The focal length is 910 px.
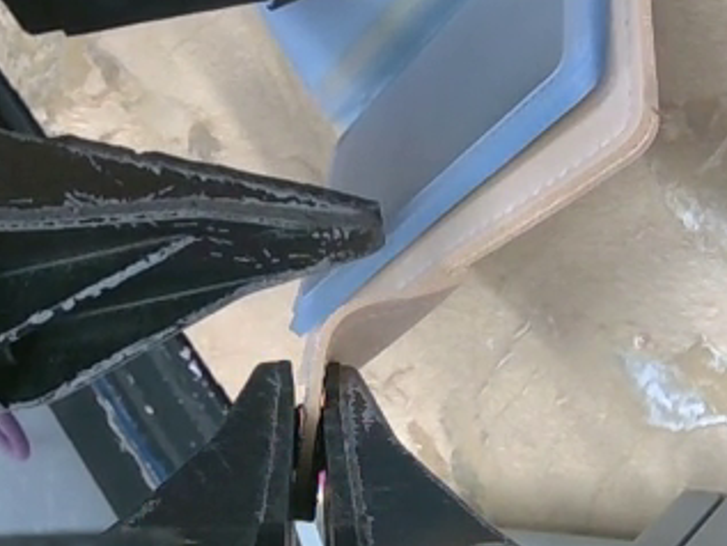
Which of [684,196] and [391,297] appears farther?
[684,196]

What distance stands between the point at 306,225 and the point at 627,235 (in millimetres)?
82

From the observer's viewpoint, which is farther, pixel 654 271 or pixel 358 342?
pixel 654 271

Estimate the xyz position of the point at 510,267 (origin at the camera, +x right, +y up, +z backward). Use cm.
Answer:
(3.6, 0.1, -22.4)

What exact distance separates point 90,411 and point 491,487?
20.2 centimetres

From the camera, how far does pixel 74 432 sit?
1.305 ft

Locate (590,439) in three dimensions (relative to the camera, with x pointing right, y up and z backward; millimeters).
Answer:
(55, -40, -222)

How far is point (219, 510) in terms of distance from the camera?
0.084 metres

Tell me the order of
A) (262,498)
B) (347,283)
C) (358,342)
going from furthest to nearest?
(347,283), (358,342), (262,498)

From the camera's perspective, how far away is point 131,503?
1.244ft

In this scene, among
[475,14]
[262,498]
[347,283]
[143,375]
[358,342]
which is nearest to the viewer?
[262,498]

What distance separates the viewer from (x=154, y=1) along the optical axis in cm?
19.8

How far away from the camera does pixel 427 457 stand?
262mm

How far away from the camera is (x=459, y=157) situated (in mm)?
160

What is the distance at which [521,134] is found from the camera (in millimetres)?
149

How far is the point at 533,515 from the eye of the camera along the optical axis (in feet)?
0.791

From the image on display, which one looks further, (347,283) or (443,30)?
(443,30)

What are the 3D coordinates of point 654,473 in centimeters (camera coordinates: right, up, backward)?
(6.8, -4.7, -21.3)

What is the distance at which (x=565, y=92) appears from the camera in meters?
0.143

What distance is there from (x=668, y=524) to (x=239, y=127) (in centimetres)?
16.5

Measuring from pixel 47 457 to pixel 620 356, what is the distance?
309 millimetres

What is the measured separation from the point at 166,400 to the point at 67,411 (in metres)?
0.077

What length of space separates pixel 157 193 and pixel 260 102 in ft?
0.451
